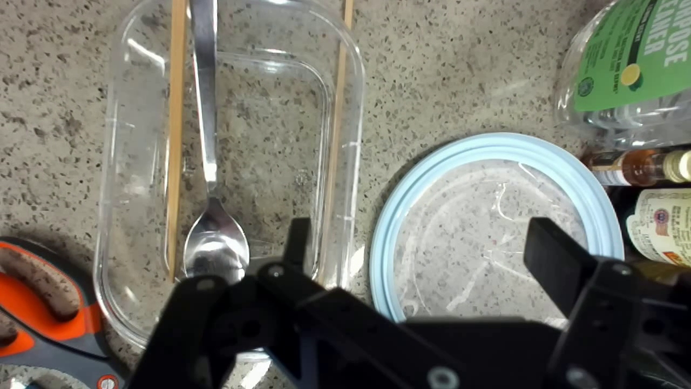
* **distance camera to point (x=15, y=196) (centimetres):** 24.6
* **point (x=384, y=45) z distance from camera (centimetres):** 27.9
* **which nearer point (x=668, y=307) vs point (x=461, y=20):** point (x=668, y=307)
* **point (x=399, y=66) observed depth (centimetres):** 28.1
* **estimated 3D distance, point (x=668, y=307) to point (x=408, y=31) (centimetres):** 23.1
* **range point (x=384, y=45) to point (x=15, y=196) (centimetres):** 25.8
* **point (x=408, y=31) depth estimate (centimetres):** 28.2
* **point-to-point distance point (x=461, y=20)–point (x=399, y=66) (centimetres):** 5.8
